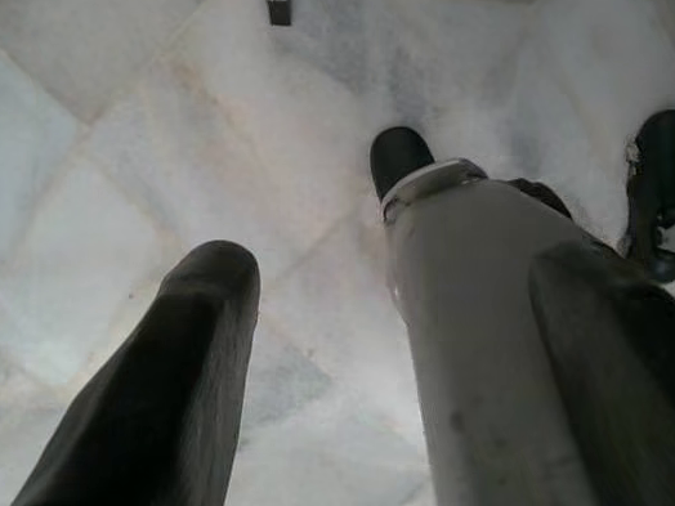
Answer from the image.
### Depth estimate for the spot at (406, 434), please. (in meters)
0.630 meters

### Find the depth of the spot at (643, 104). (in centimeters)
53.8 centimeters

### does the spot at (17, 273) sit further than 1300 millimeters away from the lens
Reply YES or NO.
NO

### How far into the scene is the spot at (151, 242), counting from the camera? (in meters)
0.600 meters

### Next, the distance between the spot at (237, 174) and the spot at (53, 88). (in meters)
0.217 meters

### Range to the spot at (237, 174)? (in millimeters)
577 millimeters

